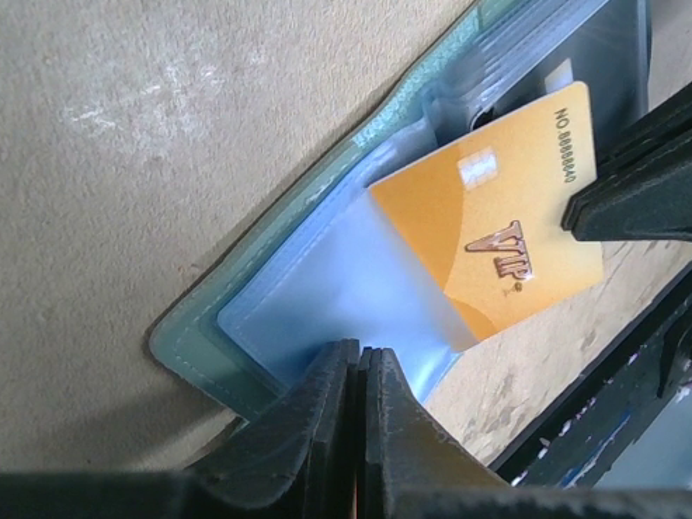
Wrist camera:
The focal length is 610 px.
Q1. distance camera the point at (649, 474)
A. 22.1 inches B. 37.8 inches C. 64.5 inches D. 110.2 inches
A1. A

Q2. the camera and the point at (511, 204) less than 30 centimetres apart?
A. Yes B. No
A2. A

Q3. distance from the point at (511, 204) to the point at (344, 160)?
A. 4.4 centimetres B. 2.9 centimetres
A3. A

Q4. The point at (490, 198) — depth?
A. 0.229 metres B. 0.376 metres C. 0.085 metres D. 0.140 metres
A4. D

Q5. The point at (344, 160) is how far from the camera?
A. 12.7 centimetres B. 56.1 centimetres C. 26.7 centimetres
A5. A

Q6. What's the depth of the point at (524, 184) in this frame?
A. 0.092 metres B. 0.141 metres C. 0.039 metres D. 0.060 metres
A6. B

